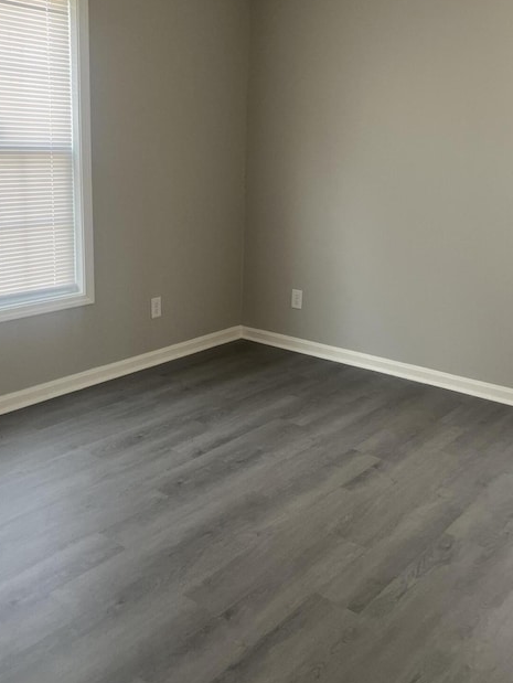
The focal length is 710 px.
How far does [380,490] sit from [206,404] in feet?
3.78

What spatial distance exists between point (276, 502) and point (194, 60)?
272 centimetres

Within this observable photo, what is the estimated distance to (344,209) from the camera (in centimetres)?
431

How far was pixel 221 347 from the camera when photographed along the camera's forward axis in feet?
15.6

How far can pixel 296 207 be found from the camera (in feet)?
14.9

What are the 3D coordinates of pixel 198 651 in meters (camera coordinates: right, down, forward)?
(-0.16, 0.84, 1.98)

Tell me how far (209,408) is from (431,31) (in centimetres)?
234

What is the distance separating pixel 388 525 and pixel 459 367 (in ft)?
5.36

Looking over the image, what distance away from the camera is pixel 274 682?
1.89 meters

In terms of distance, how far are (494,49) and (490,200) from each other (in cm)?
77

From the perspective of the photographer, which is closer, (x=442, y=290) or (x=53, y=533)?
(x=53, y=533)

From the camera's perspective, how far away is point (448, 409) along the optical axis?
3.76 meters

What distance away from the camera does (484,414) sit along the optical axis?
12.2ft

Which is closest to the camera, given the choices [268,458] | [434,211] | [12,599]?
[12,599]

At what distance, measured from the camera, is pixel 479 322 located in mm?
3924

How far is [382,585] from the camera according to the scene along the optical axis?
2.31 metres

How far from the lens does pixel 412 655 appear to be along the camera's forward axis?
201 centimetres

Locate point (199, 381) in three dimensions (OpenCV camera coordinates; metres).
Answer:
(-0.33, 0.22, 4.07)

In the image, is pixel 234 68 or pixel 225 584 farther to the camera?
pixel 234 68

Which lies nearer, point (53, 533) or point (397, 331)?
point (53, 533)

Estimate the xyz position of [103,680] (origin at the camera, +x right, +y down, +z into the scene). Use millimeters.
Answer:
(-393, 863, 1864)

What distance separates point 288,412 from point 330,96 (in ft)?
6.37

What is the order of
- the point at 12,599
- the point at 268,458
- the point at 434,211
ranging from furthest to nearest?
the point at 434,211 → the point at 268,458 → the point at 12,599
